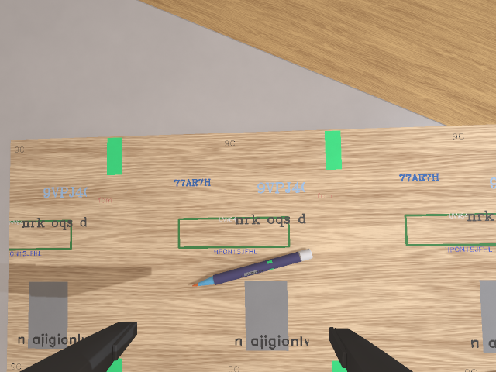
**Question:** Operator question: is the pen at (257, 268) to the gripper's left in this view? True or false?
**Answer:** False.

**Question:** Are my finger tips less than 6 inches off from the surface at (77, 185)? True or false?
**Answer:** False.

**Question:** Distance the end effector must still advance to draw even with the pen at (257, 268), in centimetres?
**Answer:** ~12.3 centimetres.

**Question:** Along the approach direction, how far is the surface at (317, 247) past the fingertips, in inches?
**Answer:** ~5.2 inches.

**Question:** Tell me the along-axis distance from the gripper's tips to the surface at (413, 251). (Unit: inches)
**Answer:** ~5.1 inches.

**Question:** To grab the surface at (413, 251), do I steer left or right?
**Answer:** Right.

